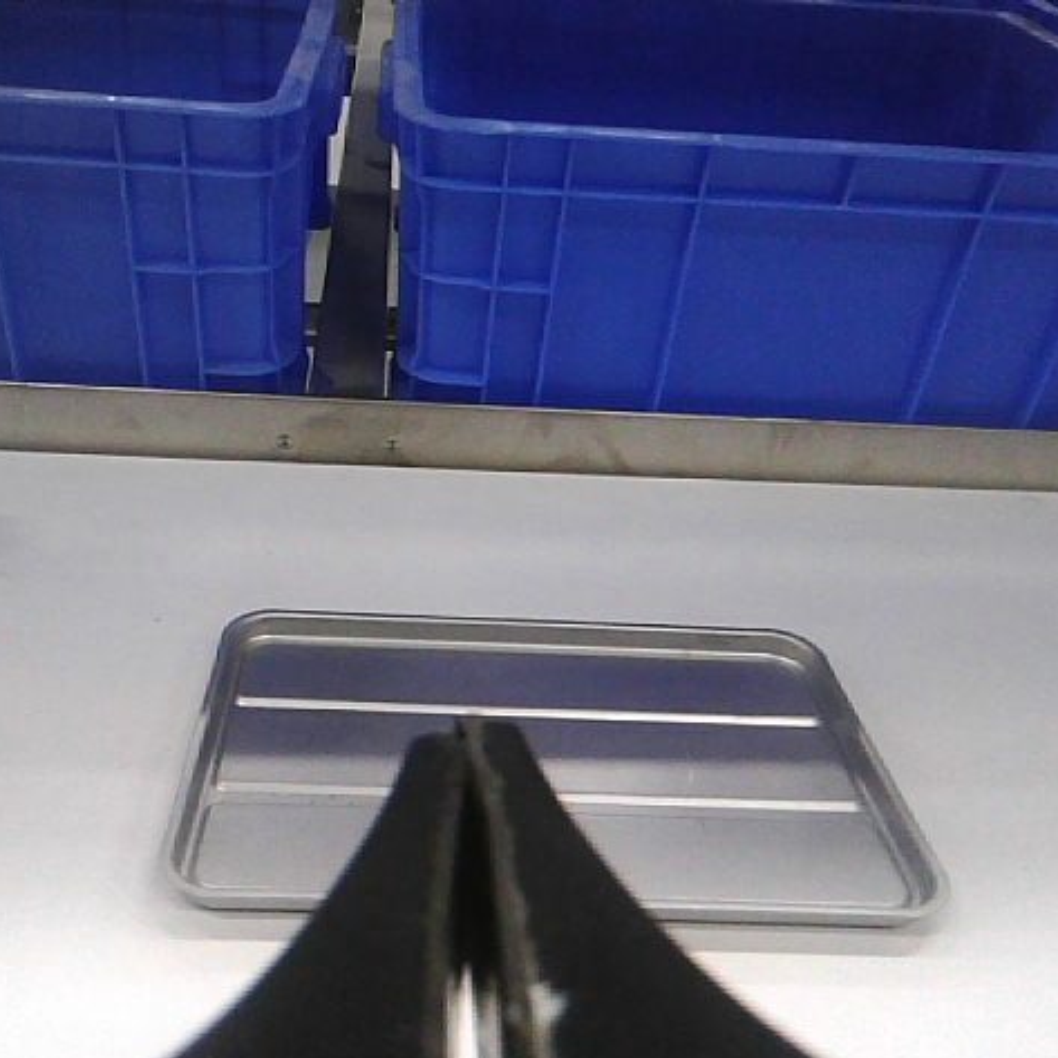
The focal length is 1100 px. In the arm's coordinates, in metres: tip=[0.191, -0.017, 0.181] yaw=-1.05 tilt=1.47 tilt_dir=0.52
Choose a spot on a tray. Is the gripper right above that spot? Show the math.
Tray: at (710, 754)
Spot straight below the gripper: below the picture
Gap right in the picture ≈ 0.093 m
Gap up in the picture ≈ 0.223 m
Picture right, in the arm's axes = (cos(yaw), sin(yaw)) = (cos(-1.05), sin(-1.05)) = (0.498, -0.867)
Picture up, in the arm's axes = (-sin(yaw), cos(yaw)) = (0.867, 0.498)
Move = gap right × picture right + gap up × picture up = 0.093 × (0.498, -0.867) + 0.223 × (0.867, 0.498) = (0.240, 0.030) m
Target = tip + move = (0.191, -0.017) + (0.240, 0.030) = (0.431, 0.013) m
Distance to move = √(0.240² + 0.030²) = 0.242 m
Lined up (within 0.02 m)? 0.242 ≥ 0.02, so no
